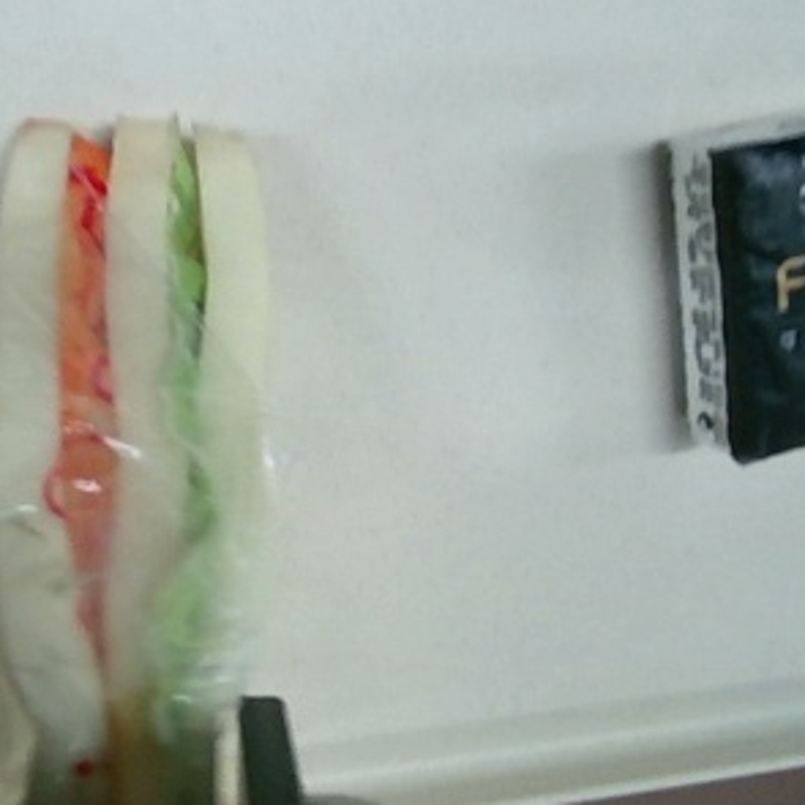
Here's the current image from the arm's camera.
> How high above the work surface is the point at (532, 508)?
Its height is 0 mm.
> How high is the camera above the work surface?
It's 229 mm up.
